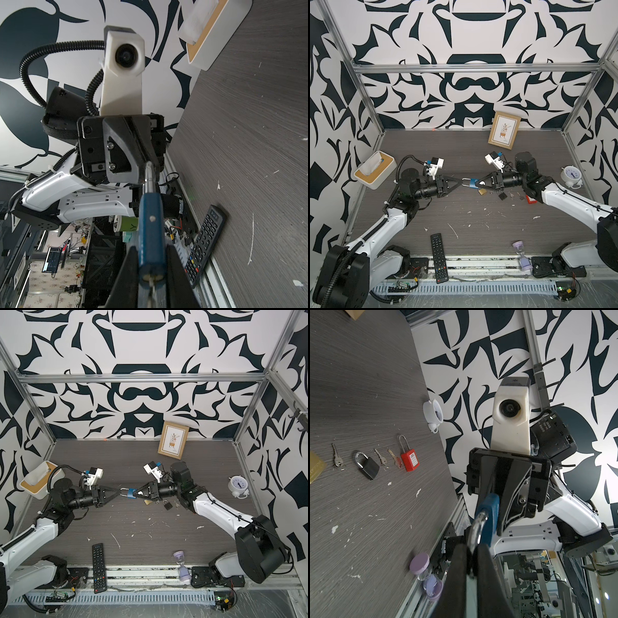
Input: Are my finger tips less than 10 mm off from the key at pixel (x=152, y=262)? Write 1 for yes and 0 for no.
Output: 0
